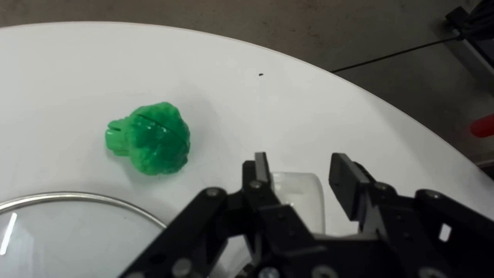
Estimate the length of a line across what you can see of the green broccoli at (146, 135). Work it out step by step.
True size ≈ 5.1 cm
Opposite edges: (134, 110), (166, 174)
Apparent size = √((166 − 134)² + (174 − 110)²) = 72 px
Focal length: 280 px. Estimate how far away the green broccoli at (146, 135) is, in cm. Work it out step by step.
Depth = focal length × true size / apparent size = 280 × 5.1 / 72 = 19.8 cm
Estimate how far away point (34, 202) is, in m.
0.218
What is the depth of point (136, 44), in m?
0.266
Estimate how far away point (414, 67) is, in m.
1.088
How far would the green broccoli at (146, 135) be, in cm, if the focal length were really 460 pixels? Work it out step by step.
Depth = focal length × true size / apparent size = 460 × 5.1 / 72 = 32.6 cm
